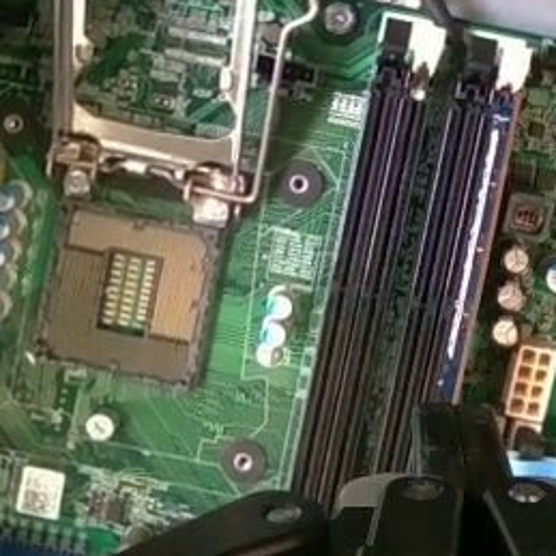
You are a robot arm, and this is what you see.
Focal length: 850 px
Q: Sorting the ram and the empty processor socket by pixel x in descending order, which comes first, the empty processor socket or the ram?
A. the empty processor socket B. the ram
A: B. the ram
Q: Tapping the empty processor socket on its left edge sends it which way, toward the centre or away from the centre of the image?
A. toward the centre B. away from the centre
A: A. toward the centre
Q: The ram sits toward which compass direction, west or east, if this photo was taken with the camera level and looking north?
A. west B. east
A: B. east
